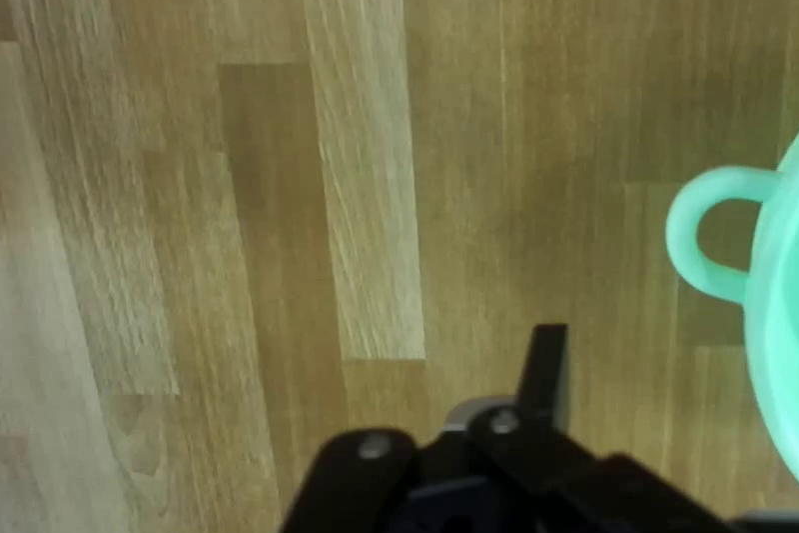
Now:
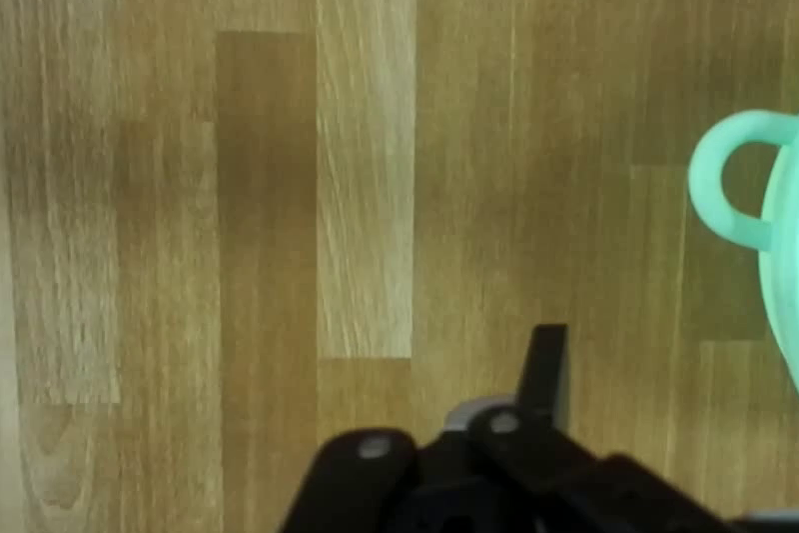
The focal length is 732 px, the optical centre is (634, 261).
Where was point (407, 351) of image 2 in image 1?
[422, 353]
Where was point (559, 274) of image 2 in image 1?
[558, 286]
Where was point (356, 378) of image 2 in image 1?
[377, 376]
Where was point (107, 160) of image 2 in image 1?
[137, 188]
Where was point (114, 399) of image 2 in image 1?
[175, 391]
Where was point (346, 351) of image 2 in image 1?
[366, 353]
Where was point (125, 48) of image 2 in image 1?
[137, 84]
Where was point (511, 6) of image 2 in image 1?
[499, 27]
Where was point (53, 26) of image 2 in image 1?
[70, 66]
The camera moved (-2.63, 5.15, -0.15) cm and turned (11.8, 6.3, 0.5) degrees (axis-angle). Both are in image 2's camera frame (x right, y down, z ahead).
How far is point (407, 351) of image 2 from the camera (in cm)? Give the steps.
In image 1: (422, 353)
Lens distortion: small
With the camera's turn undone = (422, 353) rotated by (-11.8, -6.3, -0.5) degrees = (319, 522)
Disparity in y = 522 - 351 = 171 px
Pixels from centre = 522 - 261 = 261 px
Depth = (focal length × move down - pixels from centre × move ahead) / disparity = (732 × 5.15 - 261 × (-0.15)) / 171 = (3769.8 - (-39.15)) / 171 = 3808.95 / 171 = 22.3 cm
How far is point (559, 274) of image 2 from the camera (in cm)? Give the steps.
In image 1: (558, 286)
Lens distortion: small
With the camera's turn undone = (558, 286) rotated by (-11.8, -6.3, -0.5) degrees = (473, 443)
Disparity in y = 443 - 274 = 169 px
Pixels from centre = 443 - 261 = 182 px
Depth = (focal length × move down - pixels from centre × move ahead) / disparity = (732 × 5.15 - 182 × (-0.15)) / 169 = (3769.8 - (-27.3)) / 169 = 3797.1 / 169 = 22.5 cm
